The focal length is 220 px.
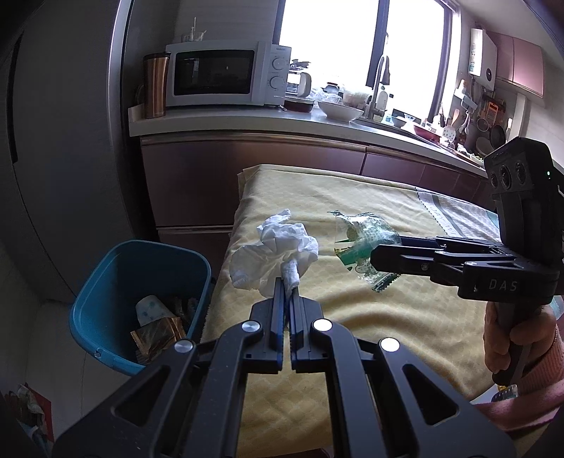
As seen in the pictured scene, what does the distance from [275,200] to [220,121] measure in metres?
0.33

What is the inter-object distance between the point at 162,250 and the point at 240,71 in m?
0.62

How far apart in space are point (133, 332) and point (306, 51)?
1.40 m

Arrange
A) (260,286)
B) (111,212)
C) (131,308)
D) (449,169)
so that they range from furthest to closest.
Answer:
(449,169) > (111,212) > (131,308) > (260,286)

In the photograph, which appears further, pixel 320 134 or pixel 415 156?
pixel 415 156

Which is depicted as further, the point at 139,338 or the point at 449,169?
the point at 449,169

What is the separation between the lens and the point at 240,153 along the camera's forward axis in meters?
0.58

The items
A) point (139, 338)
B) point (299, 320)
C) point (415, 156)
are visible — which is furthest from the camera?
point (415, 156)

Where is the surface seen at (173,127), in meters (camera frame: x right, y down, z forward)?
(-0.296, -0.271, 0.480)

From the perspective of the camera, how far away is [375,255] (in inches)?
5.53

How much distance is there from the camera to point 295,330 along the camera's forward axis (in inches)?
3.12

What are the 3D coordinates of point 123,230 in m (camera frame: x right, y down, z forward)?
(-0.487, 0.007, 0.527)

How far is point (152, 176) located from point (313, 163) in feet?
1.64

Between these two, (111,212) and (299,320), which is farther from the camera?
(111,212)

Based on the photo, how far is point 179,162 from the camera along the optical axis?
55.1 centimetres

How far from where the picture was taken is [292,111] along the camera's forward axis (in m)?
0.71

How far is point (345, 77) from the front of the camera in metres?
1.05

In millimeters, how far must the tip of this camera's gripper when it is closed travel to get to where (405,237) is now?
113

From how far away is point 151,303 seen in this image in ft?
1.03

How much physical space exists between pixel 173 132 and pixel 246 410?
0.61 m

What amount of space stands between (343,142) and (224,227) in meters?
0.48

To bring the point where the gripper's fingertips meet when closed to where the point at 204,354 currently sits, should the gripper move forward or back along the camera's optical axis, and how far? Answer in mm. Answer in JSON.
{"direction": "back", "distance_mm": 61}

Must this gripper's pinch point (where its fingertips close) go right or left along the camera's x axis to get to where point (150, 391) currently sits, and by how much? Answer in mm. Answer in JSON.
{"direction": "left", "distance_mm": 42}

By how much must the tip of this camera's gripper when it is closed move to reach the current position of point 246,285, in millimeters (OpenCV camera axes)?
(-24, 1, 2)

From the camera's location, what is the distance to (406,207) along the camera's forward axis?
396 millimetres

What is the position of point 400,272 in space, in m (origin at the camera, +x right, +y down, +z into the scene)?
(0.078, 0.029, 0.129)

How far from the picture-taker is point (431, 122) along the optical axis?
131.4cm
